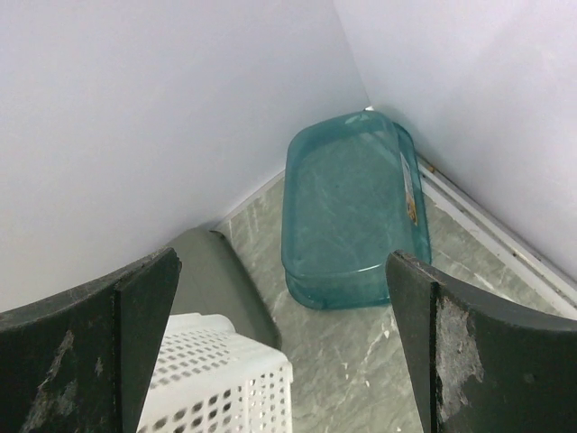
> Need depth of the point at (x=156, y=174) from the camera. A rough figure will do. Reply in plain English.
That's 63 centimetres.
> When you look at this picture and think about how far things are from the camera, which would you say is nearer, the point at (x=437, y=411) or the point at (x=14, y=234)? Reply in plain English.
The point at (x=437, y=411), I think.
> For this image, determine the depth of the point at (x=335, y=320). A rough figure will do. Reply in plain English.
I'd say 57 centimetres.
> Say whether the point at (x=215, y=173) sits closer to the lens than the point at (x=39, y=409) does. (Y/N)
N.
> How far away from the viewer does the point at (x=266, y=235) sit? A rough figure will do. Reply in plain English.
Around 71 centimetres.
